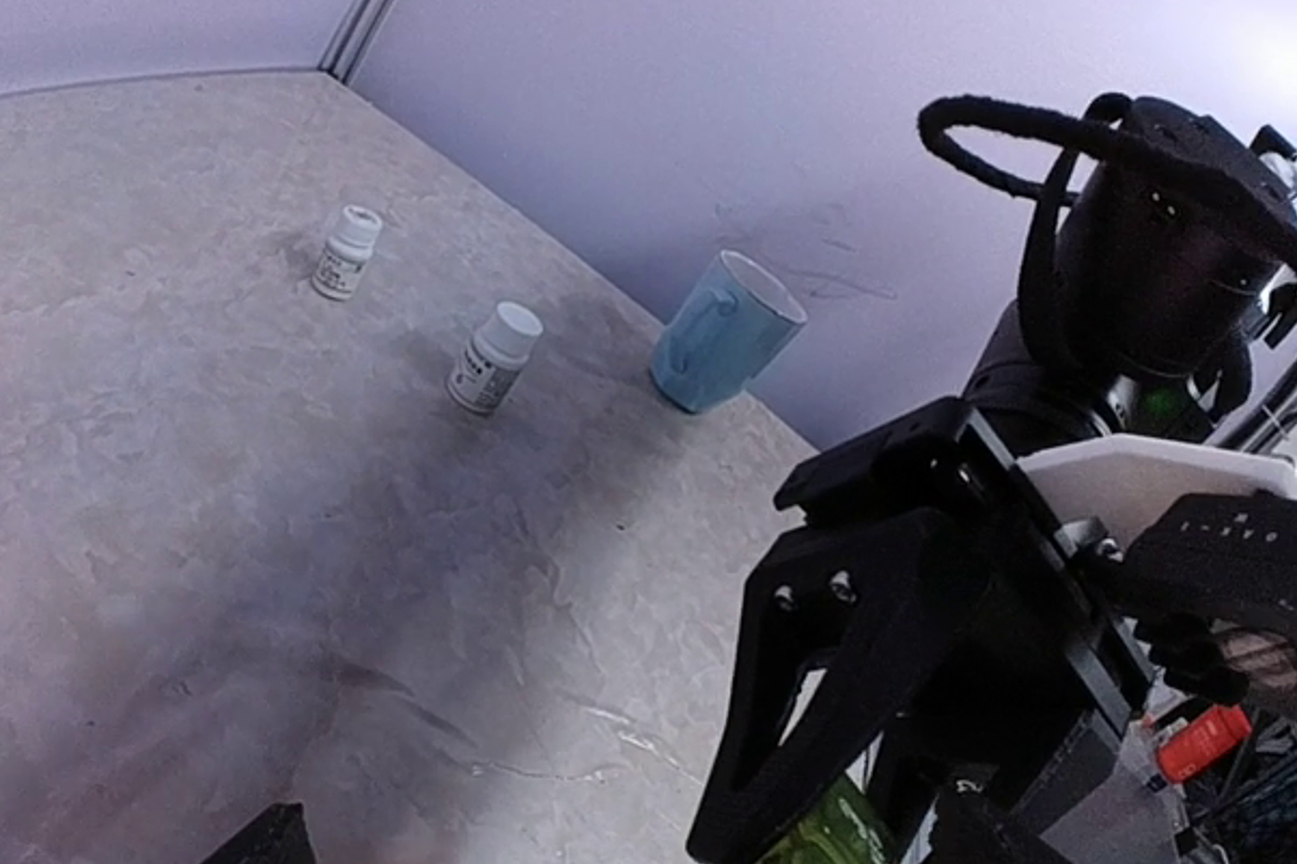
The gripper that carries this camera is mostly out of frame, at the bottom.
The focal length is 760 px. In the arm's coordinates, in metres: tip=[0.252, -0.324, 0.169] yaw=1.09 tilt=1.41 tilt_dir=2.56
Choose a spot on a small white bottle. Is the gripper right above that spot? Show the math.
Small white bottle: at (494, 356)
Where the gripper would land: below the image
Gap right in the image: about -0.001 m
Gap up in the image: about 0.318 m
Image right, in the arm's axes = (cos(yaw), sin(yaw)) = (cos(1.09), sin(1.09)) = (0.462, 0.887)
Image up, in the arm's axes = (-sin(yaw), cos(yaw)) = (-0.887, 0.462)
Move = gap right * image right + gap up * image up = -0.001 * (0.462, 0.887) + 0.318 * (-0.887, 0.462) = (-0.283, 0.146) m
Target = tip + move = (0.252, -0.324) + (-0.283, 0.146) = (-0.031, -0.178) m
Length of the move = sqrt((-0.283)^2 + 0.146^2) = 0.318 m
Lined up (within 0.02 m)? 0.318 >= 0.02, so no
